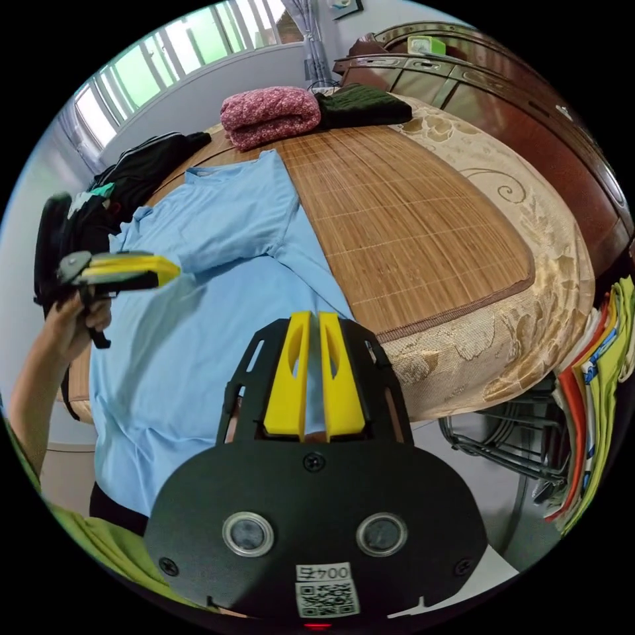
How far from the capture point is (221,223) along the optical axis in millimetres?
268

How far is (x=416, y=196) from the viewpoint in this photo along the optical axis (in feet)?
0.779

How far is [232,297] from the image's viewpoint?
0.216m

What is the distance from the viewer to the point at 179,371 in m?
0.194

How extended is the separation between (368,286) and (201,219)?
0.343 meters

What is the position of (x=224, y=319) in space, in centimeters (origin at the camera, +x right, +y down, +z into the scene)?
(-11.5, -0.2, 20.7)

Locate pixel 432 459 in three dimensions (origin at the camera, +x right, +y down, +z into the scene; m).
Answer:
(0.036, 0.044, 0.042)

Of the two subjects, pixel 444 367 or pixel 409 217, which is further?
pixel 409 217

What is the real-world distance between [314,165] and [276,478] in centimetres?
46.3

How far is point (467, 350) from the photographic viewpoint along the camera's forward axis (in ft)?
0.516

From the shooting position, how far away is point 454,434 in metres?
0.498

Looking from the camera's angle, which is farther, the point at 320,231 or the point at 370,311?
the point at 320,231

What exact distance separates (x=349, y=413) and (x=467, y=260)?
250 millimetres

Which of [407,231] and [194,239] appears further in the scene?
[194,239]

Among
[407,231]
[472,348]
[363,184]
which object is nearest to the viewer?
[472,348]

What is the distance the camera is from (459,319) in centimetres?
16.8

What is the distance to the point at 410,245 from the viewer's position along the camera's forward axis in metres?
0.208

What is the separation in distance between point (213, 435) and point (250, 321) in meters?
0.150

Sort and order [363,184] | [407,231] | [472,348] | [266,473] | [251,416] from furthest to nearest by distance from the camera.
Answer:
[363,184] → [407,231] → [472,348] → [251,416] → [266,473]

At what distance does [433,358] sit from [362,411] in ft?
0.451

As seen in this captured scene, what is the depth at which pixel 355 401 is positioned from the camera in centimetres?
6.8

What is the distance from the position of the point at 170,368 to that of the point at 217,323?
9.9cm

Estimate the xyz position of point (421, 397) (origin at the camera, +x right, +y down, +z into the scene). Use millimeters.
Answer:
(114, 84, 173)
